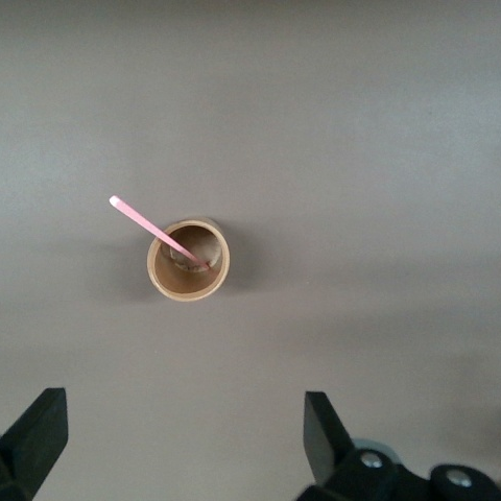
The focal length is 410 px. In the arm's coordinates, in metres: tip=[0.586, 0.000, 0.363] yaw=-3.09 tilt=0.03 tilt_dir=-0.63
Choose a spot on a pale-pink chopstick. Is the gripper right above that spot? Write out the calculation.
Pale-pink chopstick: pixel (184, 251)
Spot straight below the gripper: (207, 287)
Gap right in the image: about -0.025 m
Gap up in the image: about 0.034 m
Image right, in the arm's axes = (cos(yaw), sin(yaw)) = (cos(-3.09), sin(-3.09)) = (-0.999, -0.052)
Image up, in the arm's axes = (-sin(yaw), cos(yaw)) = (0.052, -0.999)
Move = gap right * image right + gap up * image up = -0.025 * (-0.999, -0.052) + 0.034 * (0.052, -0.999) = (0.027, -0.033) m
Target = tip + move = (0.586, 0.000) + (0.027, -0.033) = (0.613, -0.033) m
Length of the move = sqrt(0.027^2 + (-0.033)^2) = 0.043 m
Lined up (within 0.02 m)? 0.043 >= 0.02, so no
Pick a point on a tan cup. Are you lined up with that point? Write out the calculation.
Tan cup: pixel (184, 281)
Spot straight below the gripper: (207, 287)
Gap right in the image: about -0.028 m
Gap up in the image: about -0.004 m
Image right, in the arm's axes = (cos(yaw), sin(yaw)) = (cos(-3.09), sin(-3.09)) = (-0.999, -0.052)
Image up, in the arm's axes = (-sin(yaw), cos(yaw)) = (0.052, -0.999)
Move = gap right * image right + gap up * image up = -0.028 * (-0.999, -0.052) + (-0.004) * (0.052, -0.999) = (0.028, 0.005) m
Target = tip + move = (0.586, 0.000) + (0.028, 0.005) = (0.614, 0.005) m
Length of the move = sqrt(0.028^2 + 0.005^2) = 0.028 m
Lined up (within 0.02 m)? 0.028 >= 0.02, so no
